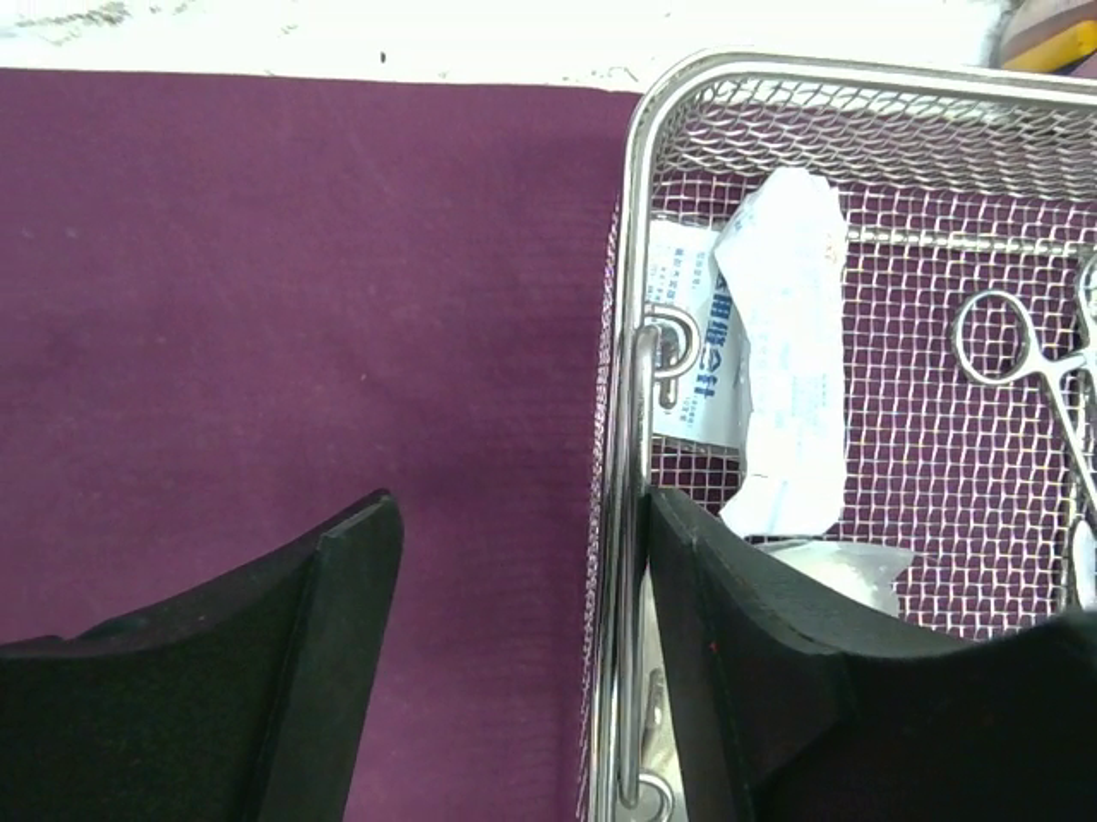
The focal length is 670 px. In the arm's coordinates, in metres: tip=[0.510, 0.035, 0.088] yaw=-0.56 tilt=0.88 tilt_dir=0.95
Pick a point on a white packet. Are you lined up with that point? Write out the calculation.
White packet: pixel (782, 247)
Where the gripper would land, going straight down: (517, 479)
Error right in the picture: about 0.077 m
Error up in the picture: about 0.068 m
Picture right, in the arm's axes = (cos(yaw), sin(yaw)) = (cos(-0.56), sin(-0.56)) = (0.847, -0.531)
Picture up, in the arm's axes = (-sin(yaw), cos(yaw)) = (0.531, 0.847)
Move = error right * picture right + error up * picture up = 0.077 * (0.847, -0.531) + 0.068 * (0.531, 0.847) = (0.101, 0.017) m
New position = tip + move = (0.510, 0.035) + (0.101, 0.017) = (0.611, 0.052) m
Length of the move = sqrt(0.101^2 + 0.017^2) = 0.102 m
Lined up (within 0.02 m)? 0.102 >= 0.02, so no
